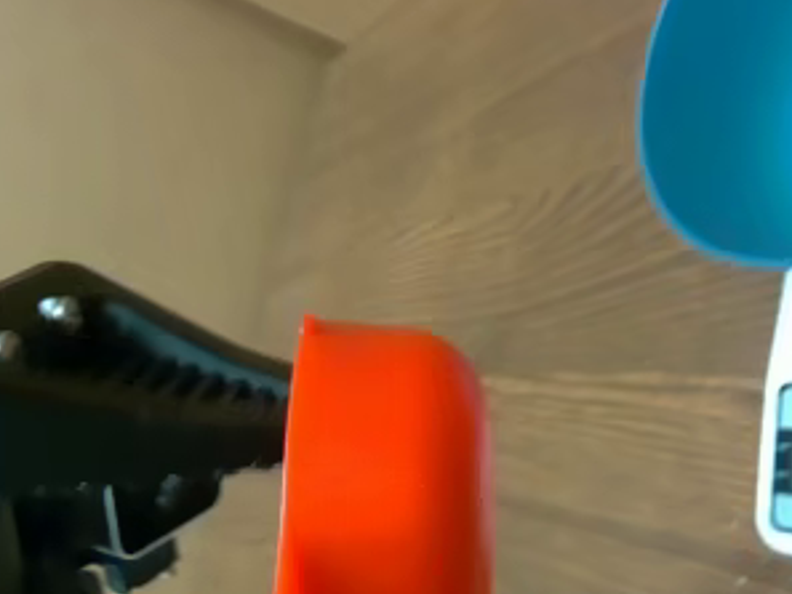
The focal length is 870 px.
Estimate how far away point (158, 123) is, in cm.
93.2
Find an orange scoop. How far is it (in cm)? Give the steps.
Location: (385, 576)
Edges: (282, 537), (489, 556)
Size in the image = √((489 - 282)² + (556 - 537)²) = 208 px
Real size ≈ 2.7 cm
Distance = focal length × real size / size in the image = 870 × 2.7 / 208 = 11.3 cm
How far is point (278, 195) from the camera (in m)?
1.002
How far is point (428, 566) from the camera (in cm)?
10.8
